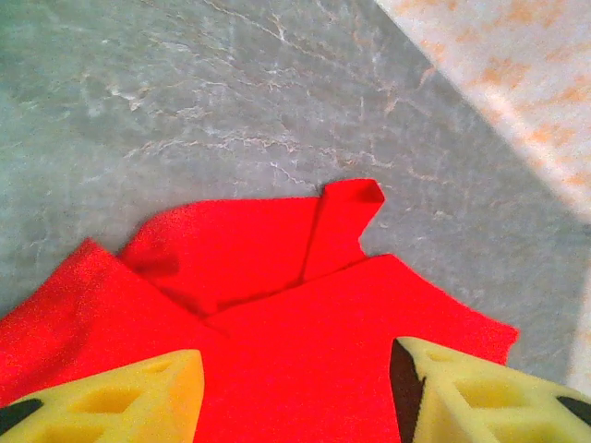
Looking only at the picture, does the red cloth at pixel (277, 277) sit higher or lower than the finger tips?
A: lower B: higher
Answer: B
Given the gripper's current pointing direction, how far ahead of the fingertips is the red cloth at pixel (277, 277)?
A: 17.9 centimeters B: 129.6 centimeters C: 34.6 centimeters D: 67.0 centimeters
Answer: A
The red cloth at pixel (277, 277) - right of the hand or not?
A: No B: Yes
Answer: A
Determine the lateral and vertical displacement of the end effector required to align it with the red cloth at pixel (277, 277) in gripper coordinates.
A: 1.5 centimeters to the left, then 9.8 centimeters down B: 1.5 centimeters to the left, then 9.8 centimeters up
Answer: A
